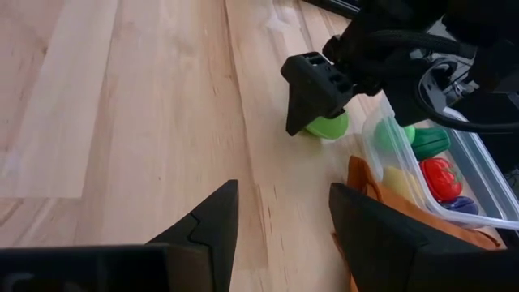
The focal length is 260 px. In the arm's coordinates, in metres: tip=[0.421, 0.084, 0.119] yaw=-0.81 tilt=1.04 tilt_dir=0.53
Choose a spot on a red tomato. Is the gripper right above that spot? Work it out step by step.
Red tomato: pixel (442, 177)
Going straight down, the gripper lands at: (211, 260)
Error right in the image ≈ 0.264 m
Error up in the image ≈ 0.112 m
Image right, in the arm's axes = (cos(yaw), sin(yaw)) = (cos(-0.81), sin(-0.81)) = (0.689, -0.724)
Image up, in the arm's axes = (-sin(yaw), cos(yaw)) = (0.724, 0.689)
Move = error right × image right + error up × image up = 0.264 × (0.689, -0.724) + 0.112 × (0.724, 0.689) = (0.263, -0.114) m
New position = tip + move = (0.421, 0.084) + (0.263, -0.114) = (0.684, -0.030) m
Length of the move = √(0.263² + (-0.114)²) = 0.287 m
Lined up (within 0.02 m)? 0.287 ≥ 0.02, so no
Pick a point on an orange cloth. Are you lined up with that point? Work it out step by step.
Orange cloth: pixel (361, 181)
Going straight down, the gripper lands at: (211, 260)
Error right in the image ≈ 0.148 m
Error up in the image ≈ 0.089 m
Image right, in the arm's axes = (cos(yaw), sin(yaw)) = (cos(-0.81), sin(-0.81)) = (0.689, -0.724)
Image up, in the arm's axes = (-sin(yaw), cos(yaw)) = (0.724, 0.689)
Move = error right × image right + error up × image up = 0.148 × (0.689, -0.724) + 0.089 × (0.724, 0.689) = (0.166, -0.046) m
New position = tip + move = (0.421, 0.084) + (0.166, -0.046) = (0.587, 0.038) m
Length of the move = √(0.166² + (-0.046)²) = 0.172 m
Lined up (within 0.02 m)? 0.172 ≥ 0.02, so no
